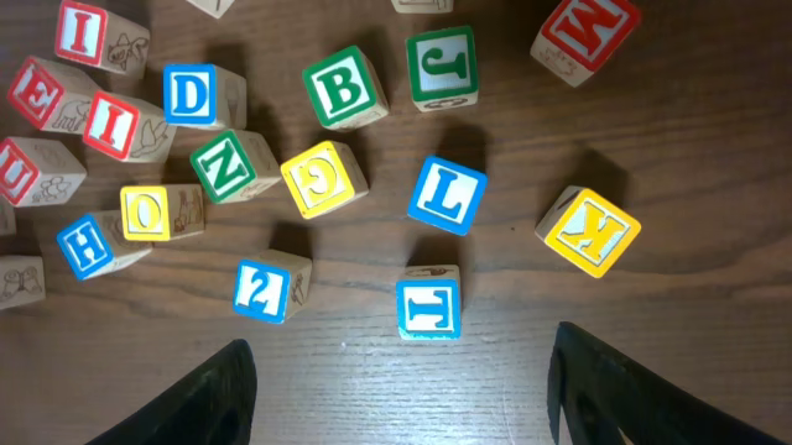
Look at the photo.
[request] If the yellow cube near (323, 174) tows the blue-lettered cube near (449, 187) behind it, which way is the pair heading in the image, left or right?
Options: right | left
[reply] left
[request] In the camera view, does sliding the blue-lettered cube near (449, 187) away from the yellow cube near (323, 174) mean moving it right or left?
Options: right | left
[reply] right
